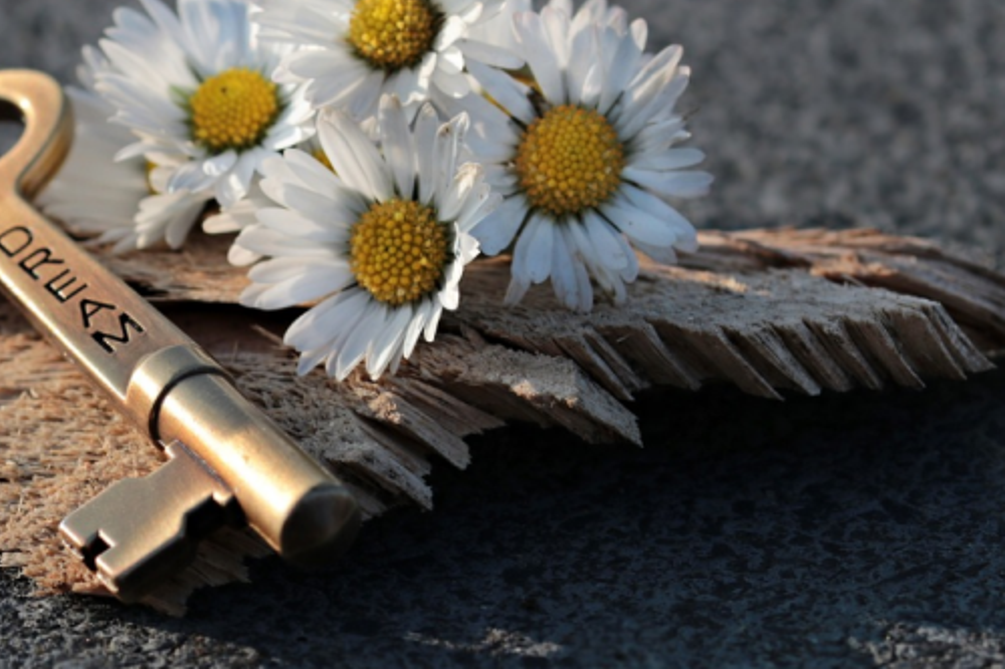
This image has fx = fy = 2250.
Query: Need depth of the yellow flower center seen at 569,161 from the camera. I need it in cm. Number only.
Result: 18
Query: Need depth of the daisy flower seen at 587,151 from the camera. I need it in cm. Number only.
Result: 18
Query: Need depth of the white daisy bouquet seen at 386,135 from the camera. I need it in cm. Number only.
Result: 18
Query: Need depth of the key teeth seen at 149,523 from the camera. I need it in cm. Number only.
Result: 17
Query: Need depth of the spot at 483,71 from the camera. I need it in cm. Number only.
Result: 18
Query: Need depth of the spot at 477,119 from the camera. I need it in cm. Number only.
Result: 18
